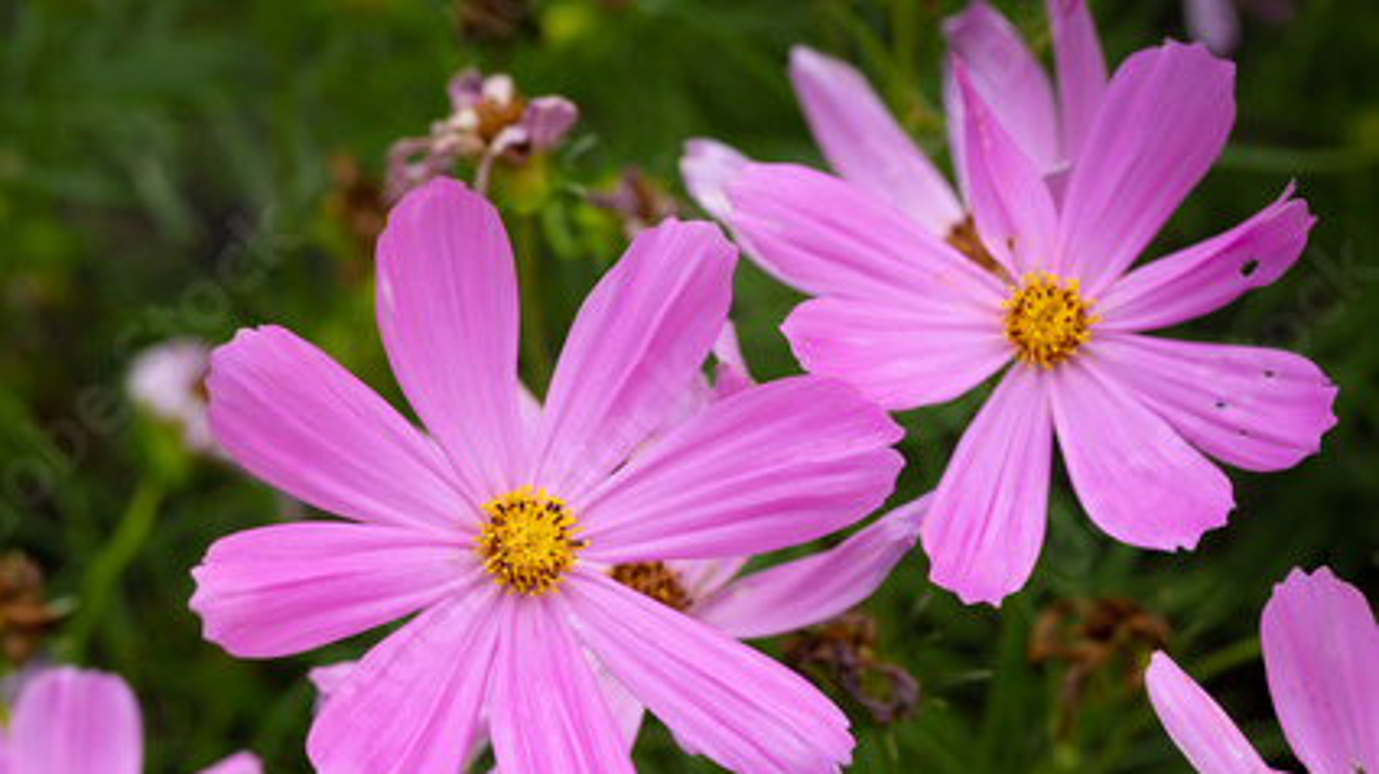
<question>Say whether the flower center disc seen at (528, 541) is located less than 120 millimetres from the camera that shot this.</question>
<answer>no</answer>
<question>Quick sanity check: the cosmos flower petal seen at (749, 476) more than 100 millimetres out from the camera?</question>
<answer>yes</answer>
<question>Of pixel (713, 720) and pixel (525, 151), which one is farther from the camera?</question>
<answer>pixel (525, 151)</answer>
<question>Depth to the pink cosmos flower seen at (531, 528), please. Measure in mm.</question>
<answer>283 millimetres</answer>
